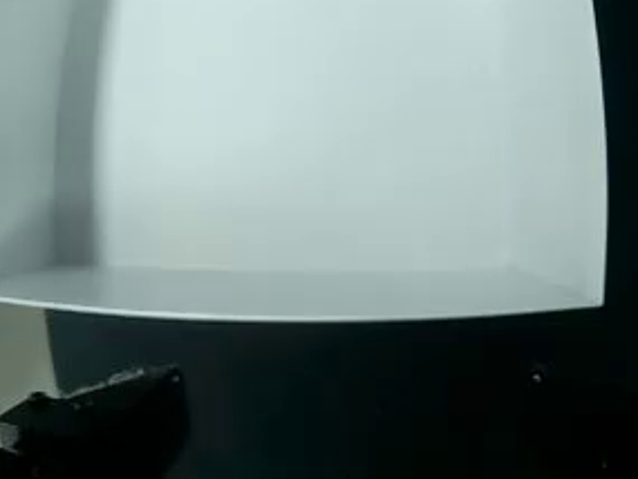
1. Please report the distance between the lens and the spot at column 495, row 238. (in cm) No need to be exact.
34 cm
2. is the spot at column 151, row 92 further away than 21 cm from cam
Yes
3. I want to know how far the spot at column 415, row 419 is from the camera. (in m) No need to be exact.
0.35 m
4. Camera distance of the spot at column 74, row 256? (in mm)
360 mm
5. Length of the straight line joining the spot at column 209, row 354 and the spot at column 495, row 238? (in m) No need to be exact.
0.24 m
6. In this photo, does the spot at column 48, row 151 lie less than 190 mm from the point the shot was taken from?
No
